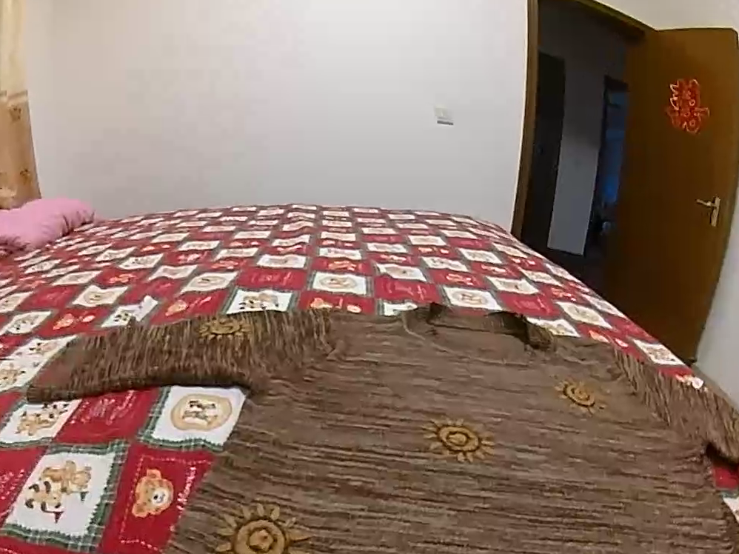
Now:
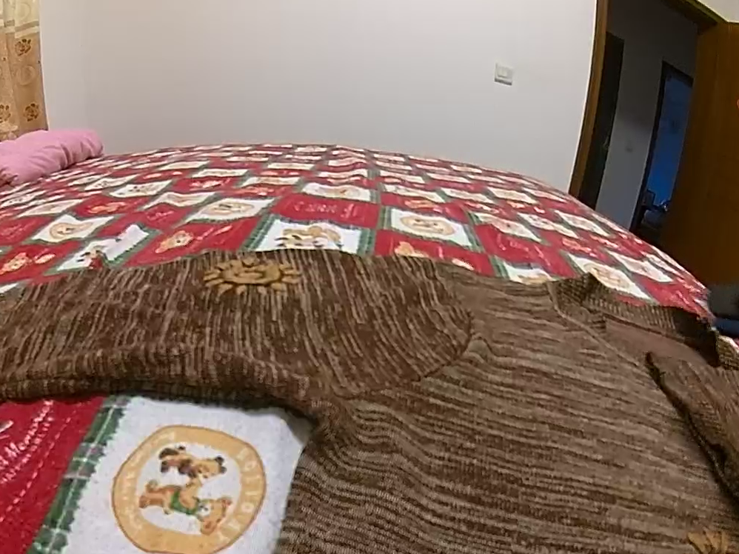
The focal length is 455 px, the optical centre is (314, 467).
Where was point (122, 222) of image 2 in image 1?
[137, 292]
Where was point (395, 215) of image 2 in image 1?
[318, 277]
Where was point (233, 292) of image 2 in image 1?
[215, 338]
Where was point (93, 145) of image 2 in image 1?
[87, 213]
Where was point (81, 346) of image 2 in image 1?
[143, 366]
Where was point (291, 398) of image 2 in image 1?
[241, 379]
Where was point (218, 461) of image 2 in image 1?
[212, 405]
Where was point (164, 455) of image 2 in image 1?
[190, 402]
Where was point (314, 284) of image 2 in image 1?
[257, 331]
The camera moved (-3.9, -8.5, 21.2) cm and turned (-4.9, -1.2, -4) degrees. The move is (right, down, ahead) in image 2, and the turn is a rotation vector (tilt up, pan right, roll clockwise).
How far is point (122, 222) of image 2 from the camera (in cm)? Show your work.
Same point in image 1: (137, 292)
Lens distortion: too large to triangulate
Depth by eye ≈ 39.8 cm
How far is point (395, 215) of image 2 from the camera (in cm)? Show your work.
Same point in image 1: (318, 277)
Lens distortion: too large to triangulate
Depth by eye ≈ 38.8 cm
